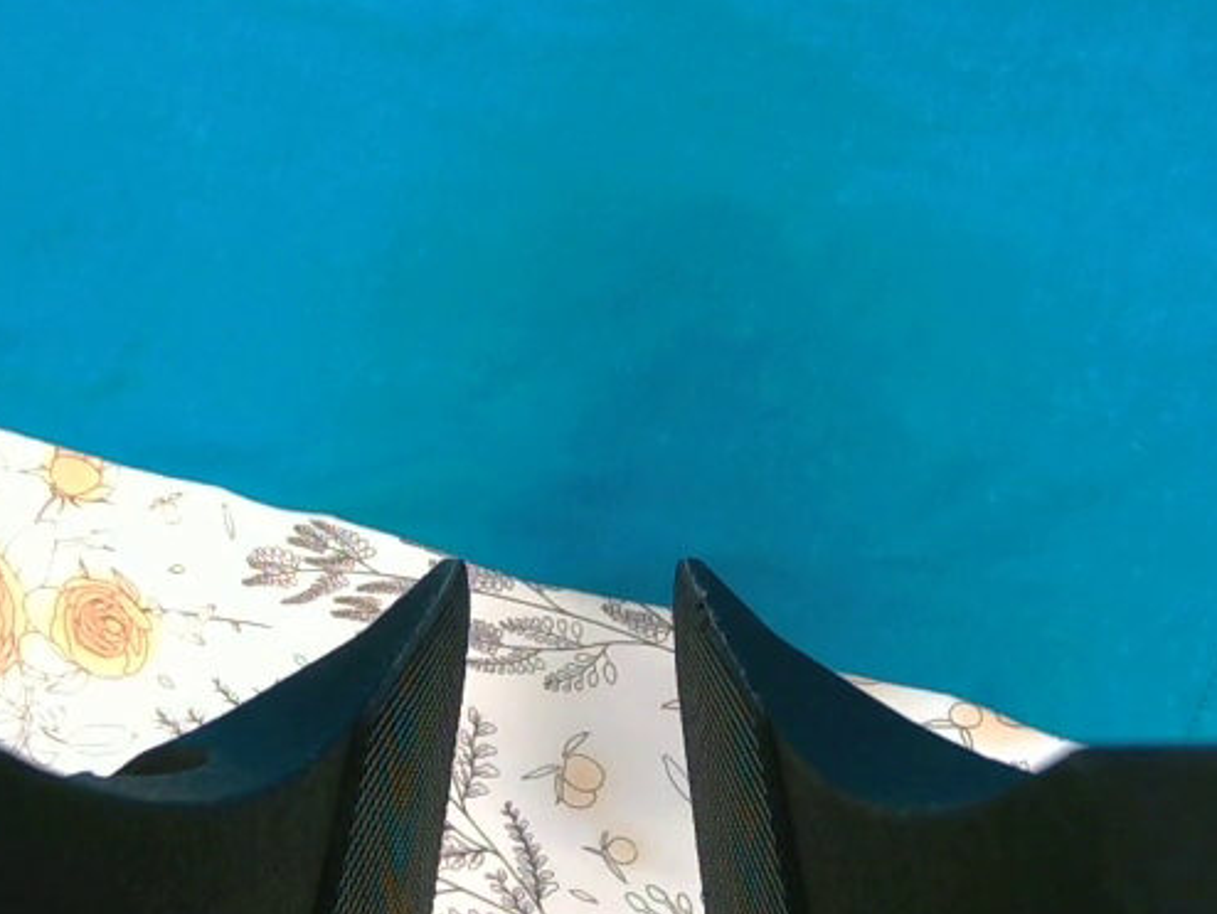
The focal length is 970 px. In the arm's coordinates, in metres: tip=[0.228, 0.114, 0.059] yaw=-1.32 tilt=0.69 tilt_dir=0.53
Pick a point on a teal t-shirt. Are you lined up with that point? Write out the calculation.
Teal t-shirt: at (858, 235)
Spot straight below the gripper: (623, 503)
Offset right in the picture ≈ 0.043 m
Offset up in the picture ≈ 0.053 m
Picture right, in the arm's axes = (cos(yaw), sin(yaw)) = (cos(-1.32), sin(-1.32)) = (0.248, -0.969)
Picture up, in the arm's axes = (-sin(yaw), cos(yaw)) = (0.969, 0.248)
Move = offset right × picture right + offset up × picture up = 0.043 × (0.248, -0.969) + 0.053 × (0.969, 0.248) = (0.062, -0.029) m
Target = tip + move = (0.228, 0.114) + (0.062, -0.029) = (0.290, 0.085) m
Distance to move = √(0.062² + (-0.029)²) = 0.068 m
Lined up (within 0.02 m)? 0.068 ≥ 0.02, so no
